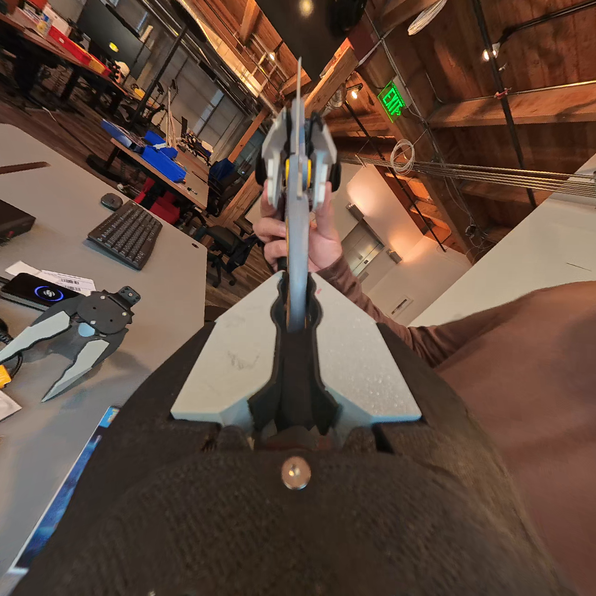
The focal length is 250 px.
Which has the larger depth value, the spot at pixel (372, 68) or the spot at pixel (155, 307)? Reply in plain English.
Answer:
When the spot at pixel (372, 68) and the spot at pixel (155, 307) are compared by camera distance, the farther is the spot at pixel (372, 68).
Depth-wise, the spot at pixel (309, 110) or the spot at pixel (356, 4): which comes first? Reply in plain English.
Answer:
When the spot at pixel (309, 110) and the spot at pixel (356, 4) are compared by distance to the camera, the closer is the spot at pixel (356, 4).
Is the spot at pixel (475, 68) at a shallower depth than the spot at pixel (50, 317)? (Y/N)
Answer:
N.
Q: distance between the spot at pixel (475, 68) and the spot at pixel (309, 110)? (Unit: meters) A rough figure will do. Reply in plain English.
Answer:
Measured point to point, the spot at pixel (475, 68) and the spot at pixel (309, 110) are 1.7 m apart.
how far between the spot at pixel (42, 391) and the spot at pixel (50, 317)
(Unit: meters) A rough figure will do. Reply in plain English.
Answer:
The actual distance between the spot at pixel (42, 391) and the spot at pixel (50, 317) is close to 0.1 m.
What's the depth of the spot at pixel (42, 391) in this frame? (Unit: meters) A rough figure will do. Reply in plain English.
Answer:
The spot at pixel (42, 391) sits 0.4 m from the camera.
